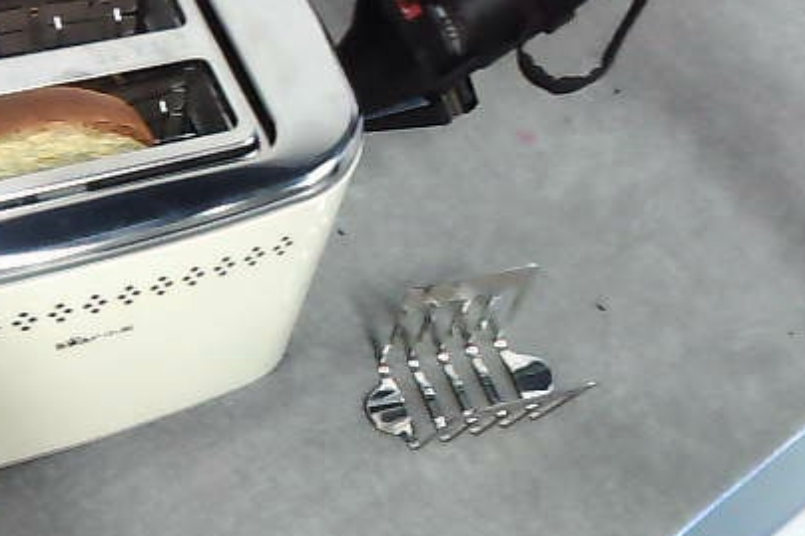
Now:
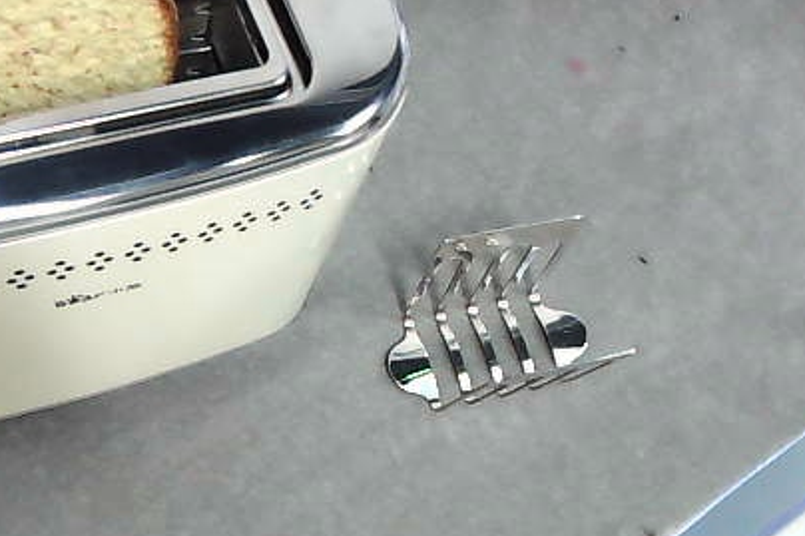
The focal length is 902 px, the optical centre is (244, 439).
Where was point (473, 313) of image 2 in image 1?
[444, 360]
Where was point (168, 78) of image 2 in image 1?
[149, 143]
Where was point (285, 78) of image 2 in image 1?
[253, 139]
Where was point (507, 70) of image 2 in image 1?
[463, 143]
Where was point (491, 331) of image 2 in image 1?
[462, 376]
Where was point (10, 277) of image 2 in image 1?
[15, 320]
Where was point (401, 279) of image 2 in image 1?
[375, 331]
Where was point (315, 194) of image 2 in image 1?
[286, 240]
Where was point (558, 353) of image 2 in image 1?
[527, 395]
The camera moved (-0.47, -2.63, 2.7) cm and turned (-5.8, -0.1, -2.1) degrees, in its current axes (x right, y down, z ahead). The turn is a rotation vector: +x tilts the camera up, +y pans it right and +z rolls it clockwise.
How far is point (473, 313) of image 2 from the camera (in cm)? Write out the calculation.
Same point in image 1: (444, 360)
Lens distortion: small
Without the rotation = (444, 360) rotated by (5.8, 0.1, 2.1) degrees = (453, 274)
Parallax in y = 274 - 313 = -39 px
Pixels from centre = 274 - 439 = -165 px
Depth = (focal length × move down - pixels from centre × move ahead) / parallax = (902 × (-2.63) - (-165) × 2.7) / (-39) = (-2372.26 - (-445.5)) / (-39) = -1926.76 / (-39) = 49.4 cm
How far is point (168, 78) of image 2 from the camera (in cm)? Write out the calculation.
Same point in image 1: (149, 143)
Lens distortion: small
Without the rotation = (149, 143) rotated by (5.8, 0.1, 2.1) degrees = (160, 35)
Parallax in y = 35 - 78 = -43 px
Pixels from centre = 35 - 439 = -404 px
Depth = (focal length × move down - pixels from centre × move ahead) / parallax = (902 × (-2.63) - (-404) × 2.7) / (-43) = (-2372.26 - (-1090.8)) / (-43) = -1281.46 / (-43) = 29.8 cm
